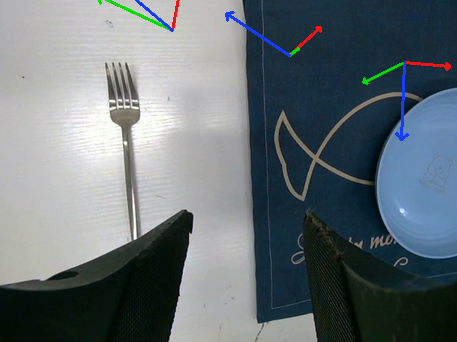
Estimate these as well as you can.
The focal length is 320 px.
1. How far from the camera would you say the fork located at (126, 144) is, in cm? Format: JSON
{"value_cm": 30.5}
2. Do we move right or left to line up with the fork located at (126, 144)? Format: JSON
{"value": "left"}
